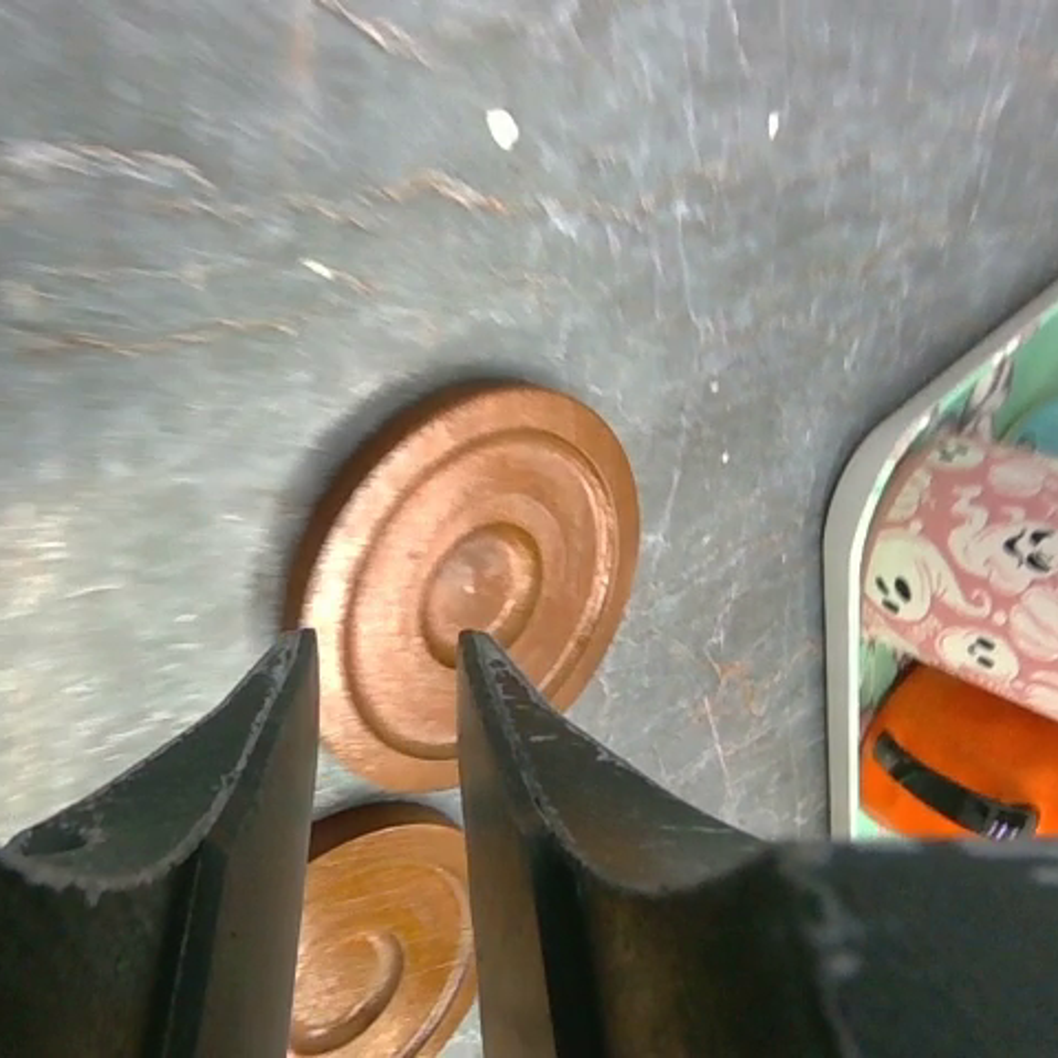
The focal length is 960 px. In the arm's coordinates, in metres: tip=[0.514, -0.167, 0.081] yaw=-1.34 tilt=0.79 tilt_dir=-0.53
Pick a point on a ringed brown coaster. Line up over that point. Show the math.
Ringed brown coaster: pixel (470, 534)
Where the gripper would land: (206, 532)
Gap right in the picture: about 0.067 m
Gap up in the picture: about -0.012 m
Picture right, in the arm's axes = (cos(yaw), sin(yaw)) = (cos(-1.34), sin(-1.34)) = (0.229, -0.973)
Picture up, in the arm's axes = (-sin(yaw), cos(yaw)) = (0.973, 0.229)
Move = gap right * picture right + gap up * picture up = 0.067 * (0.229, -0.973) + (-0.012) * (0.973, 0.229) = (0.004, -0.068) m
New position = tip + move = (0.514, -0.167) + (0.004, -0.068) = (0.518, -0.235) m
Length of the move = sqrt(0.004^2 + (-0.068)^2) = 0.068 m
Lined up already (within 0.02 m)? 0.068 >= 0.02, so no
